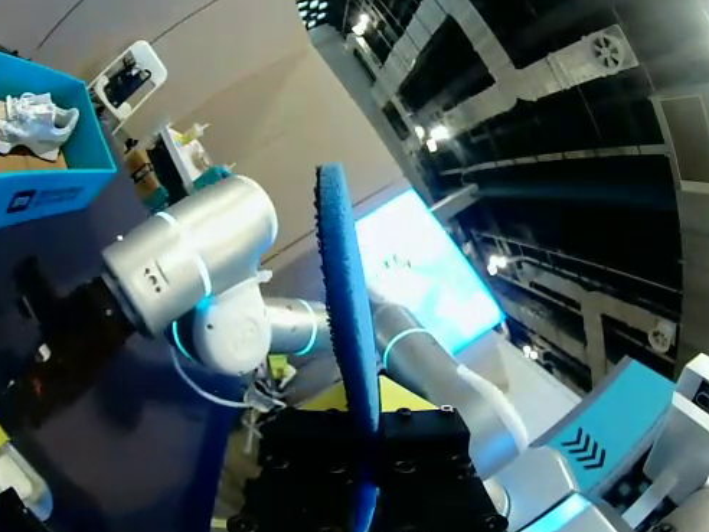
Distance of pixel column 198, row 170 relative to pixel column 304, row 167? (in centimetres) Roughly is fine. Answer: Taking depth into account, pixel column 304, row 167 and pixel column 198, row 170 are 85 cm apart.
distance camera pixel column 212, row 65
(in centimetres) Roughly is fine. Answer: The range from the camera to pixel column 212, row 65 is 187 cm.
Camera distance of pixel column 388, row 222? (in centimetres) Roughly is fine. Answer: From where the picture was taken, pixel column 388, row 222 is about 195 cm away.
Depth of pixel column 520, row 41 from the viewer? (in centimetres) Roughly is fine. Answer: Seen from the camera, pixel column 520, row 41 lies at a depth of 319 cm.
